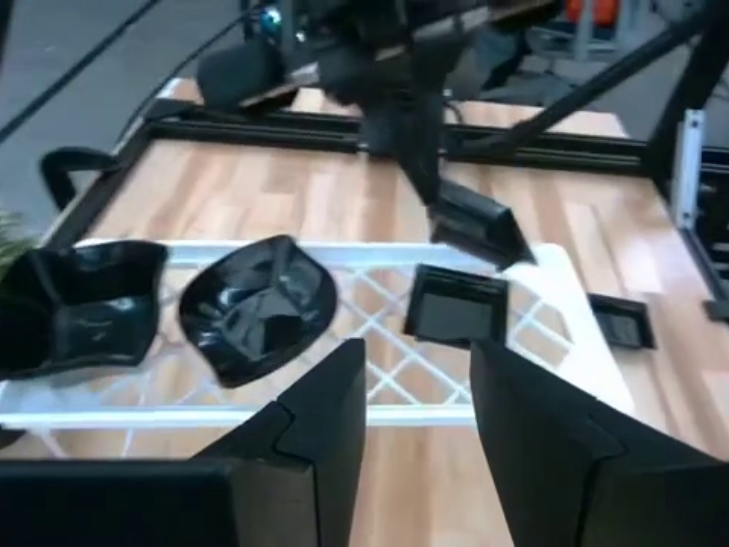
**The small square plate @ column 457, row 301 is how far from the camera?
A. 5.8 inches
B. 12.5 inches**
B

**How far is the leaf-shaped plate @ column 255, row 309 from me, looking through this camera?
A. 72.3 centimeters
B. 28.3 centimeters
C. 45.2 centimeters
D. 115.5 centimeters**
B

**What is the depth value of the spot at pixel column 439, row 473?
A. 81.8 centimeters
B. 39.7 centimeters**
B

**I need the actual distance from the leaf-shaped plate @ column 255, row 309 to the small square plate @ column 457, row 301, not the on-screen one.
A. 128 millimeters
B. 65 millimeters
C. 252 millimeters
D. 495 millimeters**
A

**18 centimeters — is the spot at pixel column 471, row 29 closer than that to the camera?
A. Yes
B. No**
B

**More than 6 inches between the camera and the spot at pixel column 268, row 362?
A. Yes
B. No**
A

